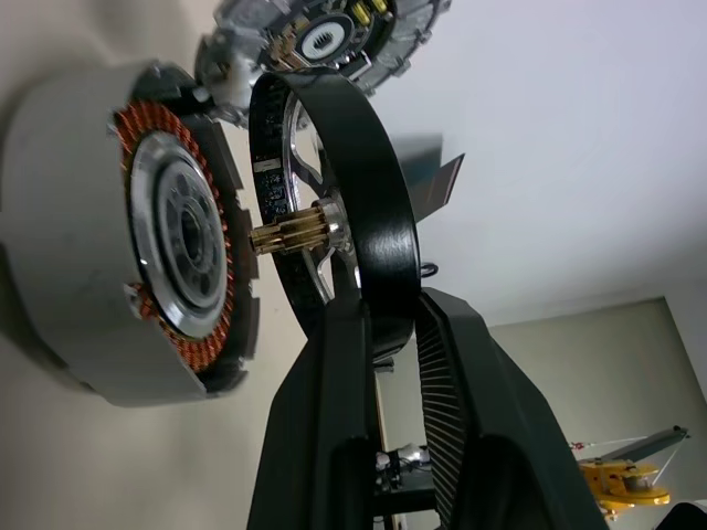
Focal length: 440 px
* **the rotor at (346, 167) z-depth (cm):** 8.9
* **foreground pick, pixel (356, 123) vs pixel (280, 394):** pixel (280, 394)
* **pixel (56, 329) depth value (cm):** 8.9
